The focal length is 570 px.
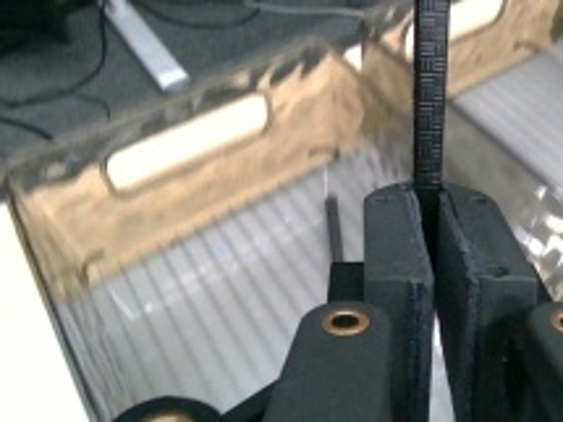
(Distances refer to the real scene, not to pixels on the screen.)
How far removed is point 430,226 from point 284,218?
0.207 metres

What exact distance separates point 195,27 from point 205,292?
1.326m

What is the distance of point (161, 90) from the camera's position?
1406 mm

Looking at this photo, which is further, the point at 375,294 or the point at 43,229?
the point at 43,229

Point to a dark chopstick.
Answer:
[433, 40]

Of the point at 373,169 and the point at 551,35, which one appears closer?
the point at 373,169

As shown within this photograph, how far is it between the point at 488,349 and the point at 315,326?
2.5 centimetres

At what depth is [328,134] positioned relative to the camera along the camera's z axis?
1.049ft

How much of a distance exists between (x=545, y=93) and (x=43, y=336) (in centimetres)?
31.6

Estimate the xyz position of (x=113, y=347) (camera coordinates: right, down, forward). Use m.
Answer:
(-0.075, 0.062, 0.277)

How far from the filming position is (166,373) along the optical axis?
26.7cm

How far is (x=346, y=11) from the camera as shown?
1484 mm

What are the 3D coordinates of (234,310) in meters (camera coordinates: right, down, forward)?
(-0.021, 0.047, 0.280)

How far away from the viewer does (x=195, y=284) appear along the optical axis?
0.291 m

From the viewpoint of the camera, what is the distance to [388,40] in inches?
11.62

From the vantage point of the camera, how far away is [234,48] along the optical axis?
4.730 feet

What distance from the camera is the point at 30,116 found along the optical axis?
1.406m

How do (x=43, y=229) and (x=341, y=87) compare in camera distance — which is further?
(x=341, y=87)
